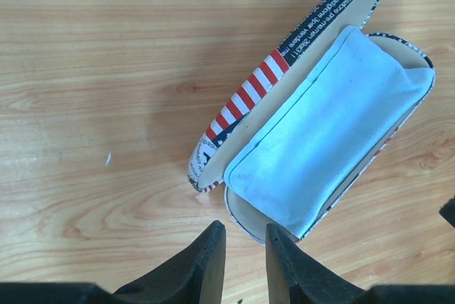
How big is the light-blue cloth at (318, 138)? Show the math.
Physical size: about 12.7 cm
Endpoints: (259, 209), (390, 55)
Apparent size = sqrt((390 - 259)^2 + (209 - 55)^2) = 202 px
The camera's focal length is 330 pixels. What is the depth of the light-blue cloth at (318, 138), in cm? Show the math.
Distance = focal length * physical size / apparent size = 330 * 12.7 / 202 = 20.7 cm
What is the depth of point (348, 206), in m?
0.27
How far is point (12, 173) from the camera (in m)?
0.17
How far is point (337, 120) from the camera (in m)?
0.21
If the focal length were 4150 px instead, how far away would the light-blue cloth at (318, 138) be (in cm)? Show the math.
Distance = focal length * physical size / apparent size = 4150 * 12.7 / 202 = 260.9 cm
